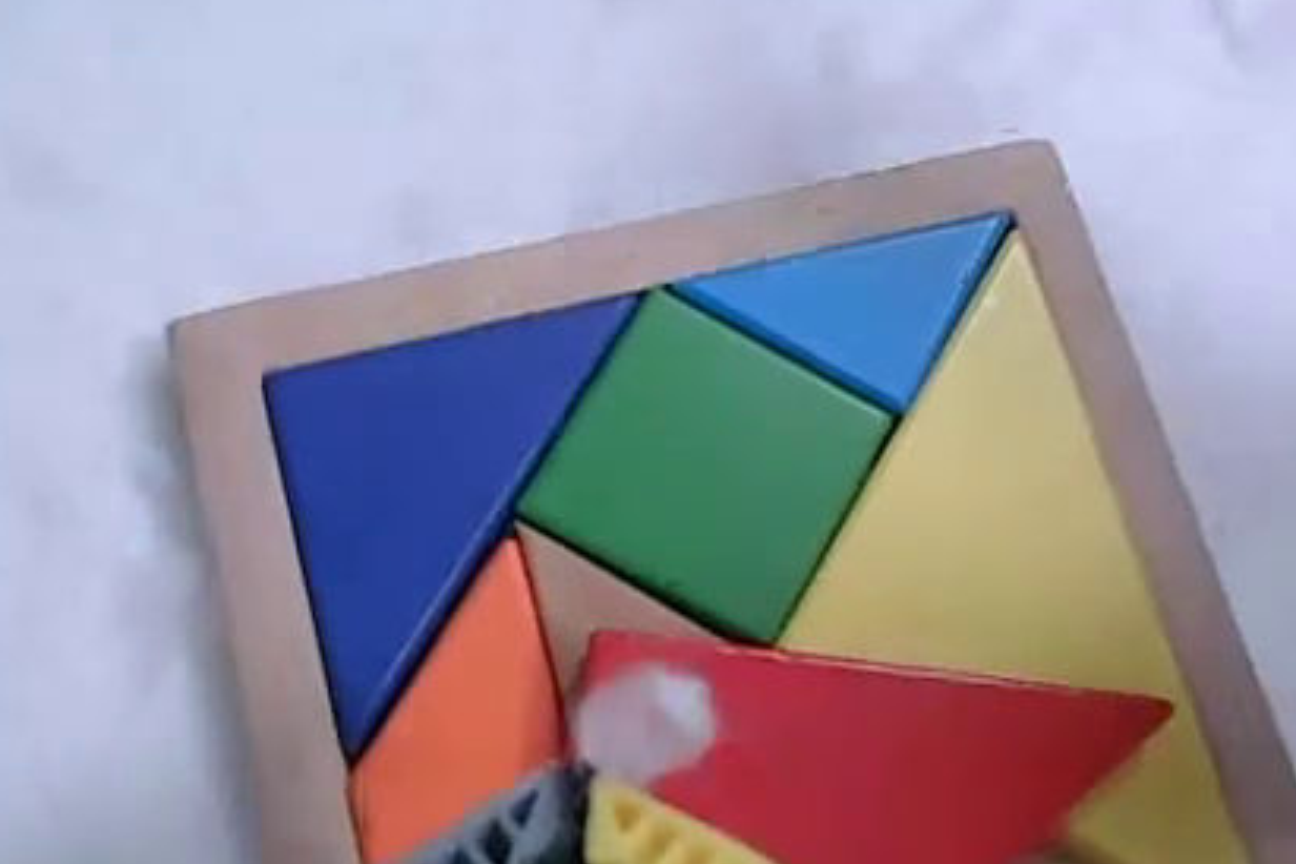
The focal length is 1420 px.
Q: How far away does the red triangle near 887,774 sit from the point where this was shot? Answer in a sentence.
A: The red triangle near 887,774 is at a depth of 16.9cm.
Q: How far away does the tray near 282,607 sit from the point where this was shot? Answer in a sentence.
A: The tray near 282,607 is at a depth of 17.3cm.
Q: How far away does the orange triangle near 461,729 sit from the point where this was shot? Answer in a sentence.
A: The orange triangle near 461,729 is at a depth of 16.9cm.
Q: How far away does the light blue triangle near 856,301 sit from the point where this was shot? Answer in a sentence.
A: The light blue triangle near 856,301 is at a depth of 18.9cm.
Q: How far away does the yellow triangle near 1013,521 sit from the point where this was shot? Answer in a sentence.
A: The yellow triangle near 1013,521 is at a depth of 18.3cm.
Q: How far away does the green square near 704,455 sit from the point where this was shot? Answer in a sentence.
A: The green square near 704,455 is at a depth of 18.0cm.
